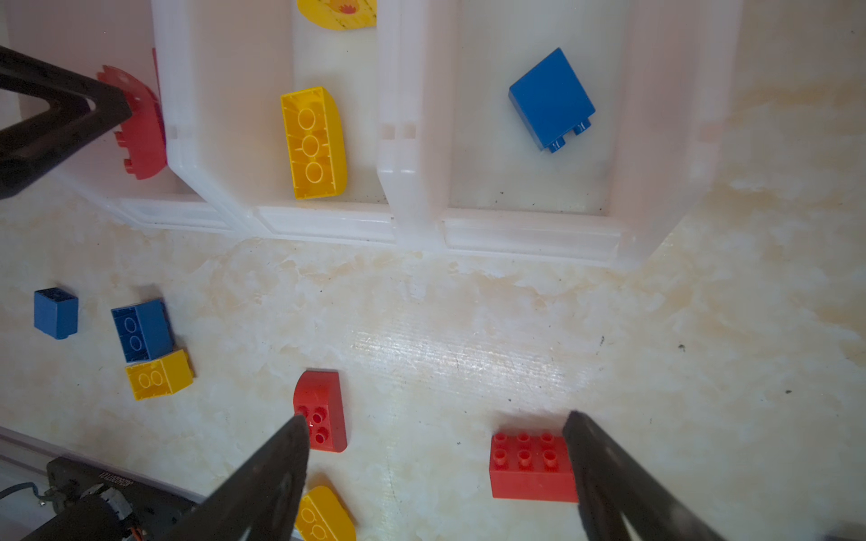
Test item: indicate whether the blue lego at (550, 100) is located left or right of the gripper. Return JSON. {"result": "right"}
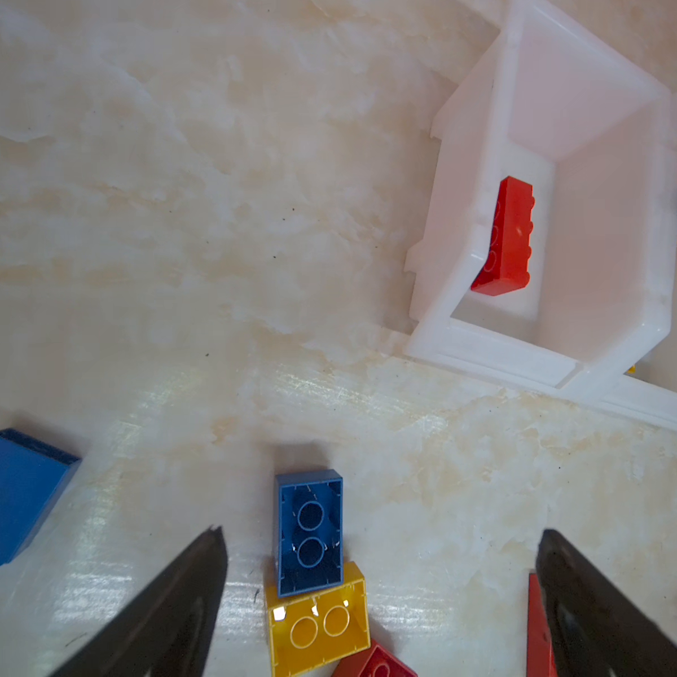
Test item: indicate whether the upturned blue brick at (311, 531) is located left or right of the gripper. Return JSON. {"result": "left"}
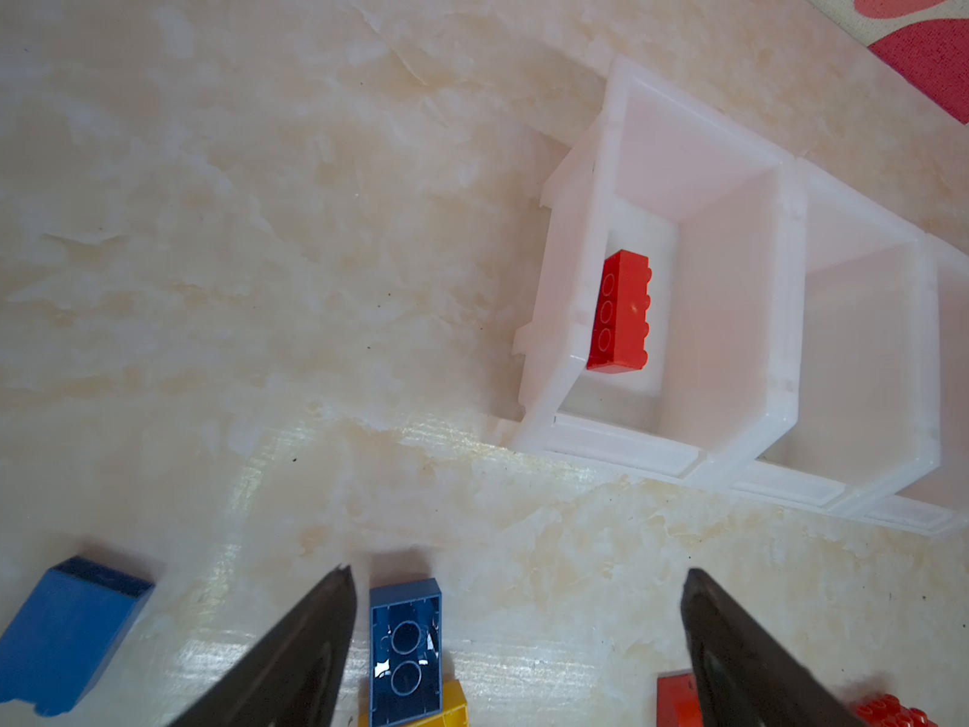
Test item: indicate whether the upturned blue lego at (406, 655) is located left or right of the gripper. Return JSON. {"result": "left"}
